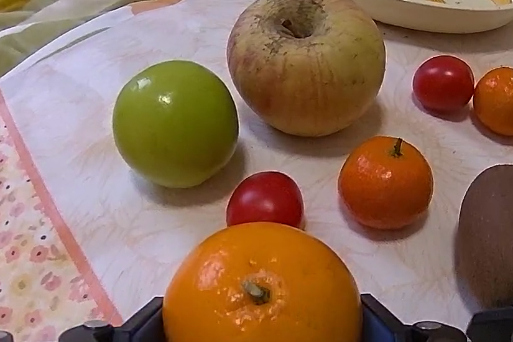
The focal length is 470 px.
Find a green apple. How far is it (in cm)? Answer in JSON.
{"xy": [176, 127], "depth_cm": 18.3}
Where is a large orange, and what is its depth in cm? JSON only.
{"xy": [262, 307], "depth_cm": 12.0}
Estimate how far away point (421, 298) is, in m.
0.172
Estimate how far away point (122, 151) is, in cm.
18.9
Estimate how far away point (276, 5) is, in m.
0.198
